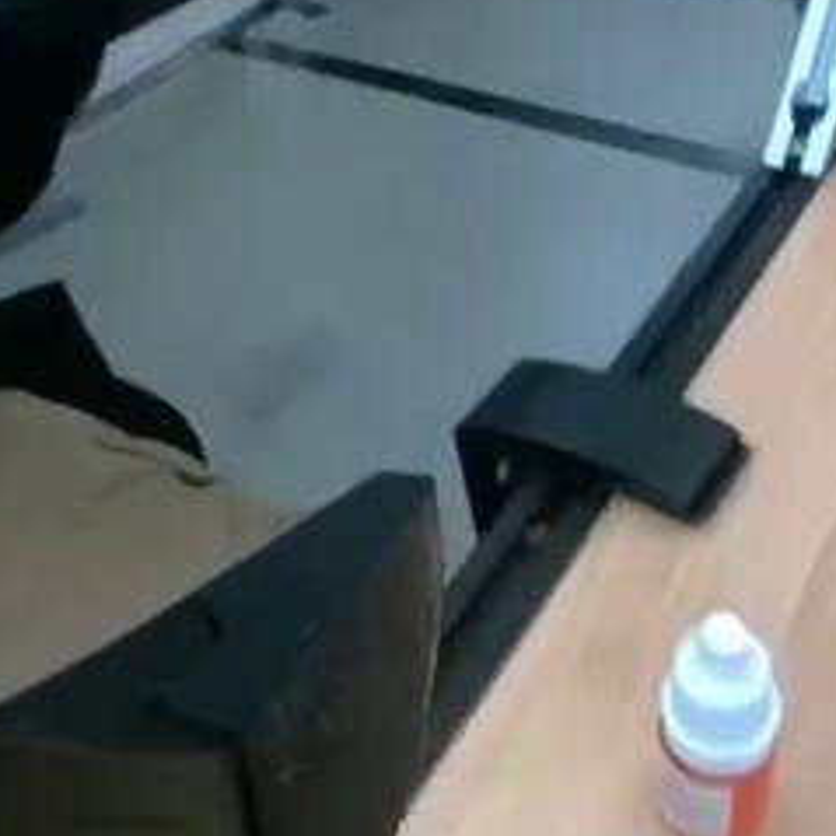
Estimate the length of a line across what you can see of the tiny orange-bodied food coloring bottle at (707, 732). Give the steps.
Actual size ≈ 1.7 cm
Edge pixels: (661, 731), (776, 734)
Apparent size = sqrt((776 - 661)^2 + (734 - 731)^2) = 115 px
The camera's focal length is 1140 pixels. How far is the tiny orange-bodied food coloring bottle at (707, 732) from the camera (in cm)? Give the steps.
Distance from the camera = focal length * actual size / apparent size = 1140 * 1.7 / 115 = 16.9 cm
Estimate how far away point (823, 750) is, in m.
0.196
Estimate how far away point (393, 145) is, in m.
1.883
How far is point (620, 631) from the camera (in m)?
0.217
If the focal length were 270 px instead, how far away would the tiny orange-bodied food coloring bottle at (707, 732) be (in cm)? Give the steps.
Distance from the camera = focal length * actual size / apparent size = 270 * 1.7 / 115 = 4.0 cm
